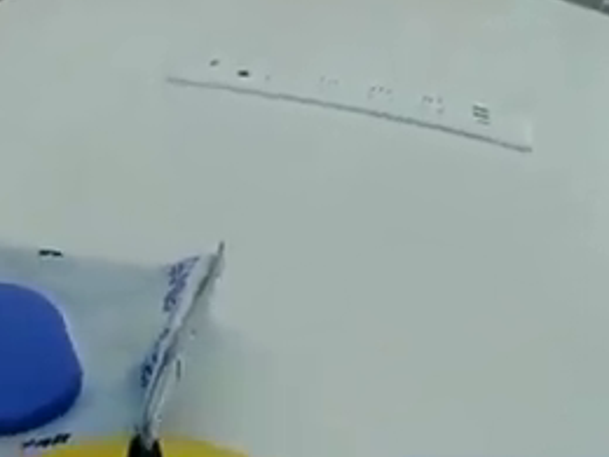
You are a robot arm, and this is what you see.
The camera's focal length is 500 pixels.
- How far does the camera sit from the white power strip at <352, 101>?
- 0.372 meters
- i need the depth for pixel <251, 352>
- 0.203 meters
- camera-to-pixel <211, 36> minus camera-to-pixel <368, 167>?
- 0.159 meters
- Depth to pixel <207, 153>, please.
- 0.310 meters
